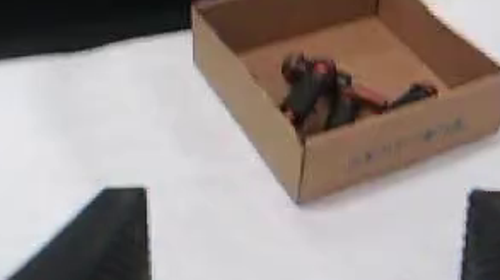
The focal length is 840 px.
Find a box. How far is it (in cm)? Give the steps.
Pixel: (355, 16)
Edges: (230, 109), (454, 32)
Apparent size = √((454 - 230)² + (109 - 32)²) = 237 px
Real size ≈ 15.9 cm
Depth = focal length × real size / apparent size = 840 × 15.9 / 237 = 56.4 cm
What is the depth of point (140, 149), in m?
0.50
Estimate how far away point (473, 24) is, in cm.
63.5
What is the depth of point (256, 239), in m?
0.45
